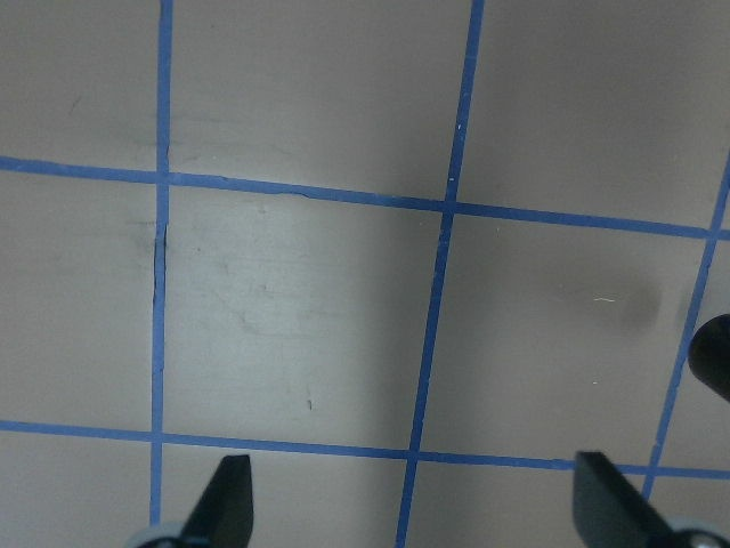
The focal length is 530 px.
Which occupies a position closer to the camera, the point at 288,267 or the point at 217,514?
the point at 217,514

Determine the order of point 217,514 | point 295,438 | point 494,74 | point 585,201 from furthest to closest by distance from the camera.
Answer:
point 295,438
point 585,201
point 494,74
point 217,514

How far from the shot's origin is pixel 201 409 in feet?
1.59

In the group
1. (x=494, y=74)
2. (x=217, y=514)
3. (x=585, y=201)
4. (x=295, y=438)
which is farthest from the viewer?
(x=295, y=438)

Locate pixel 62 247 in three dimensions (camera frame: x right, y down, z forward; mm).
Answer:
(-260, -22, 444)

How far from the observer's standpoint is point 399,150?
44.0cm

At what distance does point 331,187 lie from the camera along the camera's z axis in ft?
1.46

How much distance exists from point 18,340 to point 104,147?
0.19 m

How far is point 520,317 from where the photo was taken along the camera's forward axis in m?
0.48

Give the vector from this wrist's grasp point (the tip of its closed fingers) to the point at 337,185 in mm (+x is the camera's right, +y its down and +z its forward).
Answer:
(-40, -132, 283)

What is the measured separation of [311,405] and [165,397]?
133 mm

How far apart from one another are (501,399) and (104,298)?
369 mm

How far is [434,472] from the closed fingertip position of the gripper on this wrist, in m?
0.38

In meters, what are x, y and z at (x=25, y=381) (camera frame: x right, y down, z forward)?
(-0.308, 0.097, 0.470)

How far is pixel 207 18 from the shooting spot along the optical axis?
0.41 metres

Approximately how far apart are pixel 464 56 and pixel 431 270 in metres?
0.18

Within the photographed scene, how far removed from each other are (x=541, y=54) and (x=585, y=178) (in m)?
0.11

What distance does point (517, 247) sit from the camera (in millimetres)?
464

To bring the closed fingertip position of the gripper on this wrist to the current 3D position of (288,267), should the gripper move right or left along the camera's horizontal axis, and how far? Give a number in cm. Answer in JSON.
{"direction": "left", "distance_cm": 8.3}

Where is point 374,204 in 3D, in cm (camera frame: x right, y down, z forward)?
(0.4, -5.8, 44.9)

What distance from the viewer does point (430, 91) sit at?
430mm

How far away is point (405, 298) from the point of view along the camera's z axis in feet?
1.54

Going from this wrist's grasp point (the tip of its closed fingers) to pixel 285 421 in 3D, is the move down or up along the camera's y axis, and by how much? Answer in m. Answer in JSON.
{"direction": "down", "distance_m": 0.080}

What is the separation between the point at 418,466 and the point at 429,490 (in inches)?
1.15

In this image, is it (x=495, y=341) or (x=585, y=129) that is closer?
(x=585, y=129)

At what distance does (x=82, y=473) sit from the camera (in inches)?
19.41

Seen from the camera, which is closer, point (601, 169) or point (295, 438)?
point (601, 169)
